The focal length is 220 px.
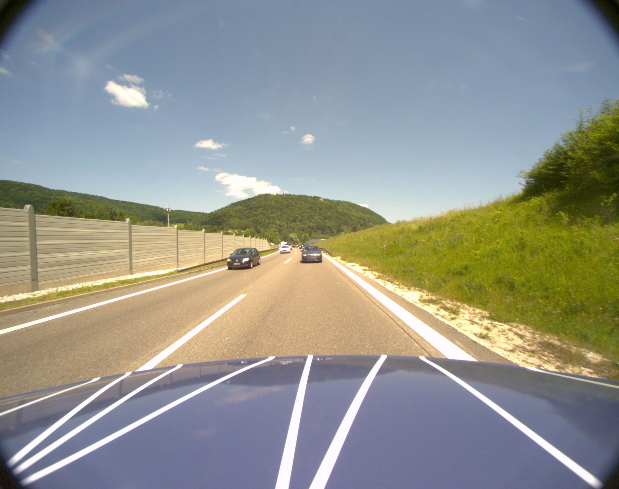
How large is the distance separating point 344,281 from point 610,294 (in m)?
6.73

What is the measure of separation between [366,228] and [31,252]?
140 feet

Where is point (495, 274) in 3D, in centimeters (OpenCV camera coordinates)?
(624, 92, 734)

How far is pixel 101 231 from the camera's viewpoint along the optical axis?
10.2 m

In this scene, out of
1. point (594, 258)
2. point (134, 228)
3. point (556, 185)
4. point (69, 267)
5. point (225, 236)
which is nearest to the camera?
point (594, 258)

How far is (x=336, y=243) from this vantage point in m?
50.2

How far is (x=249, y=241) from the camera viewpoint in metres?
34.5

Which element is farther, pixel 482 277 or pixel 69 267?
pixel 69 267

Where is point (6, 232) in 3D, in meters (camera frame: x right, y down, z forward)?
(-9.88, -0.47, 7.06)

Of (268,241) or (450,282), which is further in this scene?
(268,241)

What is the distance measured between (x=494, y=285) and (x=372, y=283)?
3790mm

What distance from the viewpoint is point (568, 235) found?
7559 millimetres

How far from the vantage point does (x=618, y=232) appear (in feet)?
21.1

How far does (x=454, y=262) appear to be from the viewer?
375 inches

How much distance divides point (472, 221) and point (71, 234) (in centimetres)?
2274

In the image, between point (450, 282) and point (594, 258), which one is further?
point (450, 282)

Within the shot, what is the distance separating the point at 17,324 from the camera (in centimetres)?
526

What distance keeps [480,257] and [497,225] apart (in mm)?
6002

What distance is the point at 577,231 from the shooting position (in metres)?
7.54

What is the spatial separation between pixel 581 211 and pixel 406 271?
289 inches

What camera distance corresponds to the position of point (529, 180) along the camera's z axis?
15693 millimetres

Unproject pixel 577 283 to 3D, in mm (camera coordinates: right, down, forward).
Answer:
(5991, 817, 4882)

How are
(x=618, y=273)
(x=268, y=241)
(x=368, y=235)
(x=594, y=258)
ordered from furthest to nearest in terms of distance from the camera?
(x=268, y=241)
(x=368, y=235)
(x=594, y=258)
(x=618, y=273)
